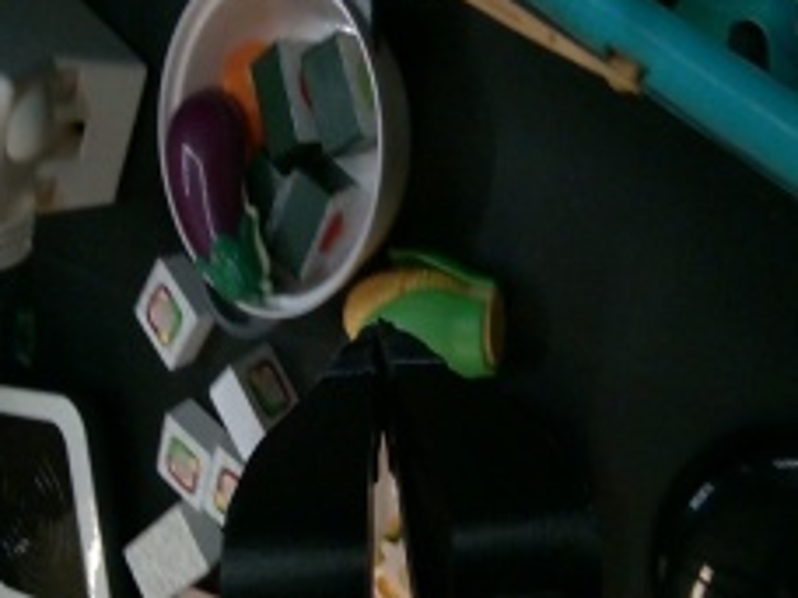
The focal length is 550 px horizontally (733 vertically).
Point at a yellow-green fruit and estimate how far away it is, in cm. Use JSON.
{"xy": [421, 305], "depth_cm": 22.8}
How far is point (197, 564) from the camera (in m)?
0.327
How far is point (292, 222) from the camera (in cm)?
24.2
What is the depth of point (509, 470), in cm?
7.9
